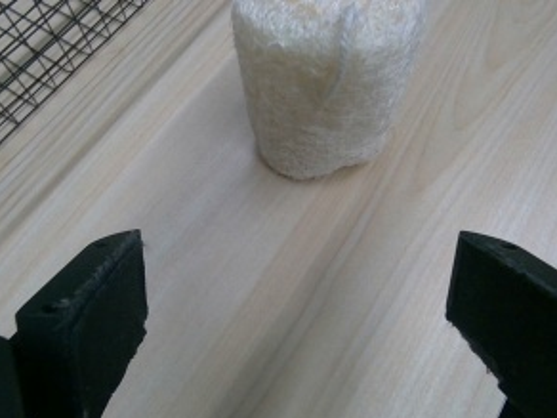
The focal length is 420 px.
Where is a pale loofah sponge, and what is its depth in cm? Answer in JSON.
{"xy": [325, 50], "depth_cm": 11.6}
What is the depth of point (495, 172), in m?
0.19
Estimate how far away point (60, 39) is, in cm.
22.1
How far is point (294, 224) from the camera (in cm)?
18.5
